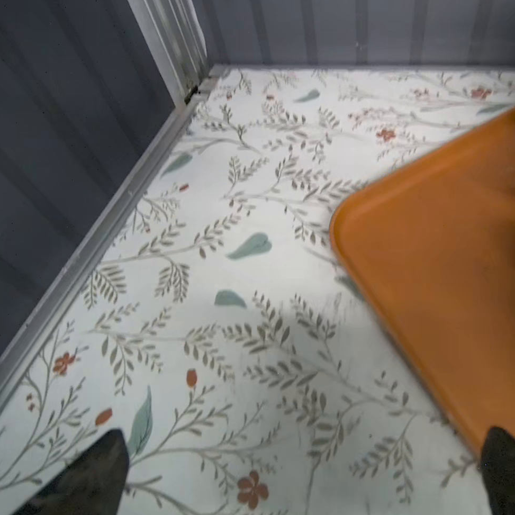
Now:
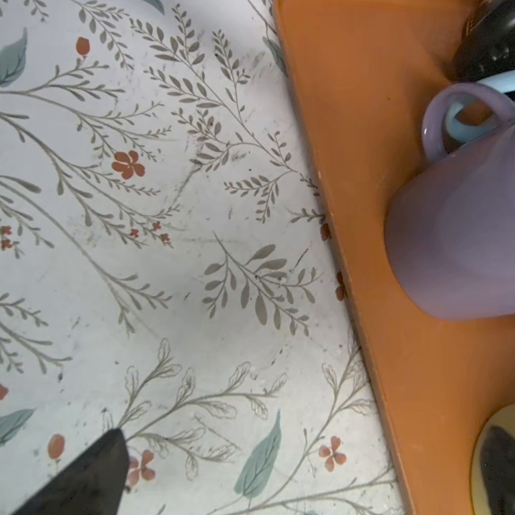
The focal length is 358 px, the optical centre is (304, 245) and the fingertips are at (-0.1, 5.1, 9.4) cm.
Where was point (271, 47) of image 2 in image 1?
[345, 283]
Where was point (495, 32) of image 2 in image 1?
out of view
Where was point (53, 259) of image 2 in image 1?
out of view
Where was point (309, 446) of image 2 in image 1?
out of view
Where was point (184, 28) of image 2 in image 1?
[266, 311]
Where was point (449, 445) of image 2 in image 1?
out of view
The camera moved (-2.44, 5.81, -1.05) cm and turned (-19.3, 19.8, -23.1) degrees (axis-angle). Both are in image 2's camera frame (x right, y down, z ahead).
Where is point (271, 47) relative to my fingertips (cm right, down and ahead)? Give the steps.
Same point in image 1: (345, 283)
Lens distortion: small, but non-square pixels can throw off triangulation
Depth by eye ≈ 22.4 cm
Right of the camera ≈ -2.1 cm
Down from the camera ≈ -11.6 cm
From the fingertips = (right, down, depth) − fingertips = (-2.1, -11.6, 22.4) − (-0.1, 5.1, 9.4) = (-2.0, -16.7, 13.0) cm
Between the fingers? no
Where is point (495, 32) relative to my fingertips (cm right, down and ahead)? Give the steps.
Same point in image 1: out of view, so can't triangulate
Depth by eye ≈ 21.2 cm
Right of the camera ≈ 11.4 cm
Down from the camera ≈ -11.9 cm
From the fingertips = (right, down, depth) − fingertips = (11.4, -11.9, 21.2) − (-0.1, 5.1, 9.4) = (11.5, -17.0, 11.8) cm
Between the fingers? no
